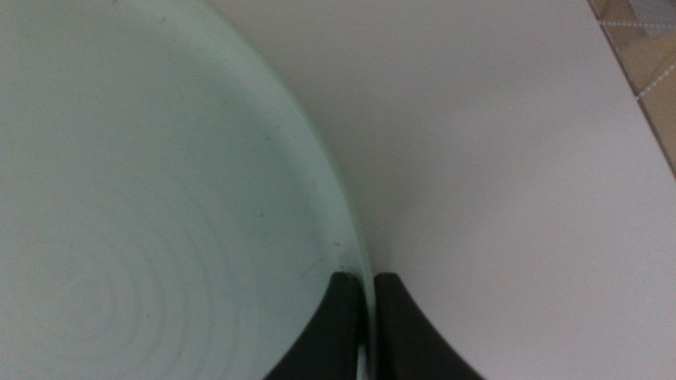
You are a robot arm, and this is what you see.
The range from the camera to the point at (86,349) is 14.9 centimetres.
Of the two, the point at (402,310) and the point at (312,52), the farther is the point at (312,52).
From the lens, the point at (611,186) is about 11.7 centimetres away.
The distance between the lens and the point at (609,220) is 11.9 centimetres.
